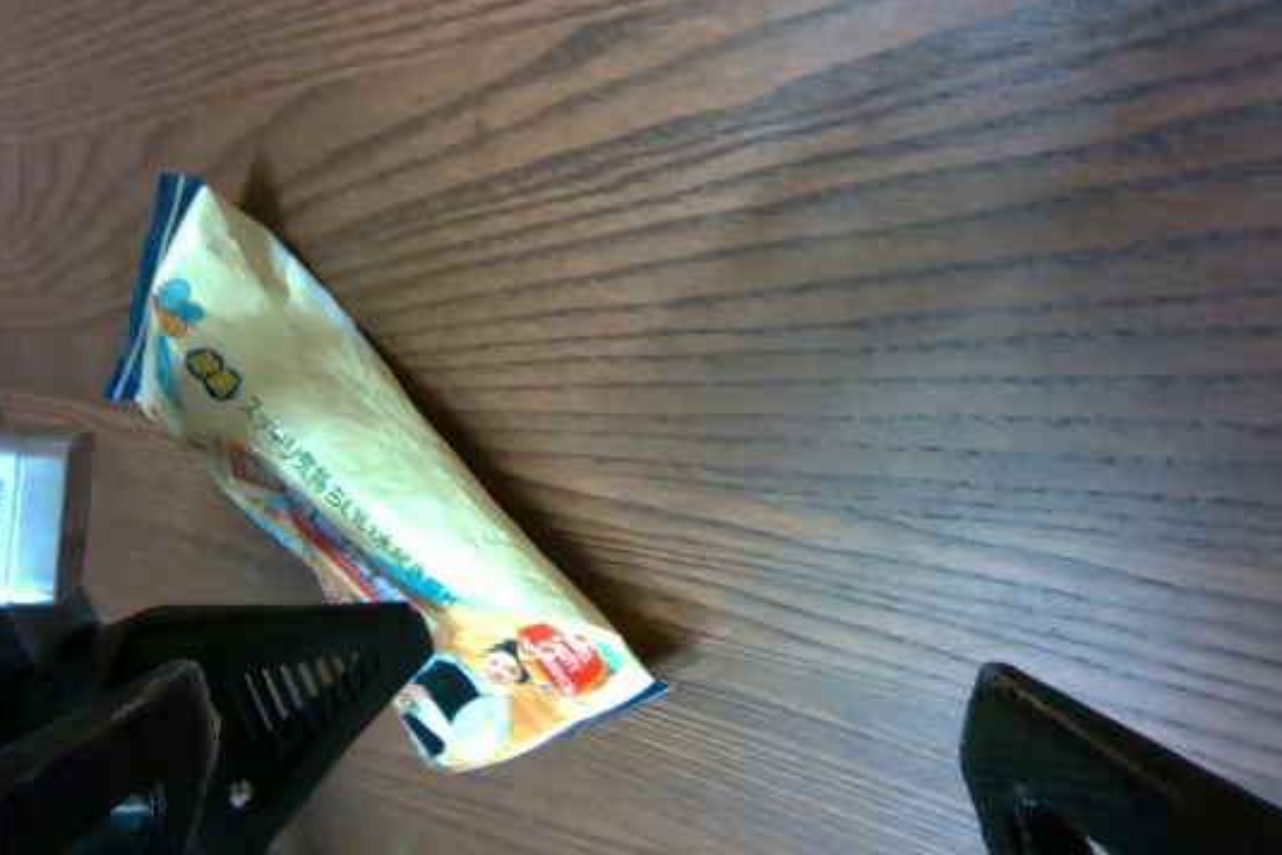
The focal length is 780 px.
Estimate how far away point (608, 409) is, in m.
0.222
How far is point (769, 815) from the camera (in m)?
0.256
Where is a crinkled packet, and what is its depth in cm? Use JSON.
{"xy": [250, 366], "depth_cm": 25.3}
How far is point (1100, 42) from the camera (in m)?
0.132
